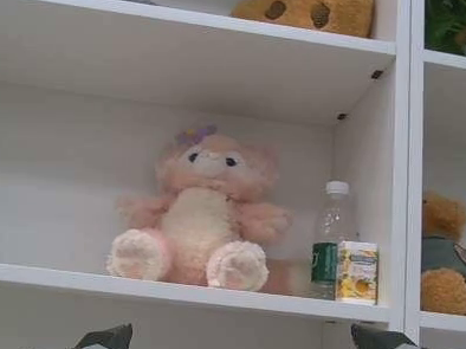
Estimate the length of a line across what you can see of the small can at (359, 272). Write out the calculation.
Real size ≈ 4.9 cm
Endpoints: (338, 272), (378, 273)
Size in pixels = √((378 - 338)² + (273 - 272)²) = 40 px
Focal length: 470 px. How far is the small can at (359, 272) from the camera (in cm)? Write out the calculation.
Depth = focal length × real size / size in pixels = 470 × 4.9 / 40 = 57.6 cm
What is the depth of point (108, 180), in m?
0.770
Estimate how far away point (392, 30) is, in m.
0.628
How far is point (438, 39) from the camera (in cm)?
74.4
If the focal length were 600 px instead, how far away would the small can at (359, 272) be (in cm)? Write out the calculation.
Depth = focal length × real size / size in pixels = 600 × 4.9 / 40 = 73.5 cm
